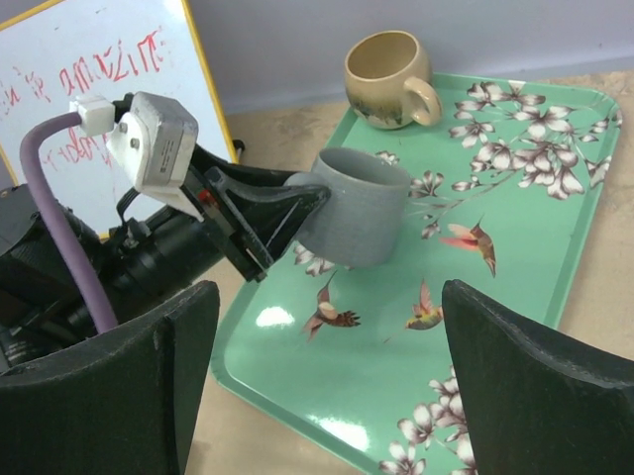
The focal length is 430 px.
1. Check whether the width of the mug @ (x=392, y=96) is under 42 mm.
no
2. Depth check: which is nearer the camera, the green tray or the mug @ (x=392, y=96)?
the green tray
